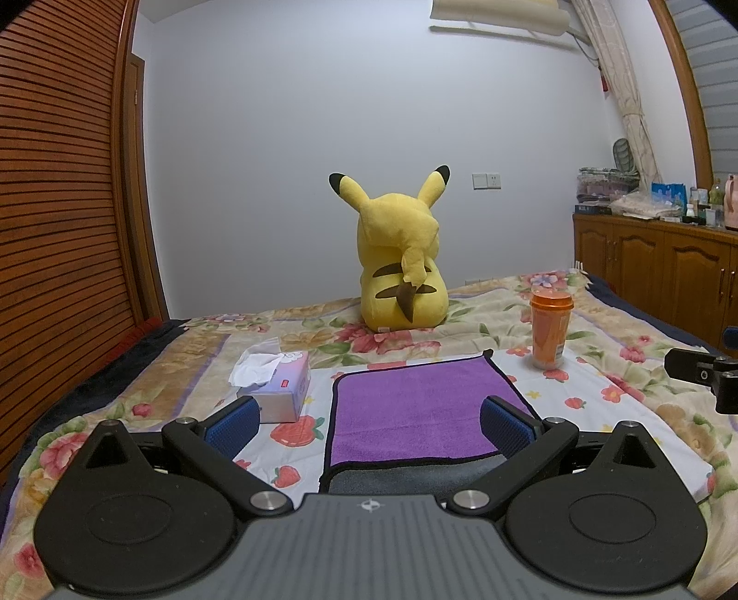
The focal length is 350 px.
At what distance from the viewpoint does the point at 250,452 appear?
0.421m

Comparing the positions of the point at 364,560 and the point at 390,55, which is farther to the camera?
the point at 390,55

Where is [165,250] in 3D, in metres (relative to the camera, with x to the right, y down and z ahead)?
(-1.234, -0.415, 1.749)

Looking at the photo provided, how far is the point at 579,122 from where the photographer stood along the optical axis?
1.611 metres

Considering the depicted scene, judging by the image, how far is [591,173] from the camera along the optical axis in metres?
1.550

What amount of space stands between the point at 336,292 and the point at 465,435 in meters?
1.535

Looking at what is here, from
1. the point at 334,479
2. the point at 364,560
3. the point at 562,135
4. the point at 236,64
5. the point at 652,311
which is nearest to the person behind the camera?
the point at 364,560

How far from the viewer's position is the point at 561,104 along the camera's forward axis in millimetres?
1583

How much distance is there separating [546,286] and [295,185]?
1.332m

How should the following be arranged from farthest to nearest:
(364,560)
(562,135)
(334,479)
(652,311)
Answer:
(562,135), (652,311), (334,479), (364,560)

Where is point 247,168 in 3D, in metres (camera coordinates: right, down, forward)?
(-0.680, -0.825, 1.650)

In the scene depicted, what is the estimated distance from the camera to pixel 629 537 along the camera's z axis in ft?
0.125

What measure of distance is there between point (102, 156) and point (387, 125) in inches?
55.72

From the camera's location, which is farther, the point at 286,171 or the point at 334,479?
the point at 286,171

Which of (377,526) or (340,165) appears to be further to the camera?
(340,165)

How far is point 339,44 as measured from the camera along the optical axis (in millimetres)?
1456

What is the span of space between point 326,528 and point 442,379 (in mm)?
540

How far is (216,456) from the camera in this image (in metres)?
0.075

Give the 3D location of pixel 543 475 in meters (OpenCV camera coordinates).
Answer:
(0.042, 0.038, 0.071)

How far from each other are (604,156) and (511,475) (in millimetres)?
2442

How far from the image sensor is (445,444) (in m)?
0.408

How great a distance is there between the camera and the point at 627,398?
423 mm

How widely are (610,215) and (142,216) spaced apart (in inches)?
101.86
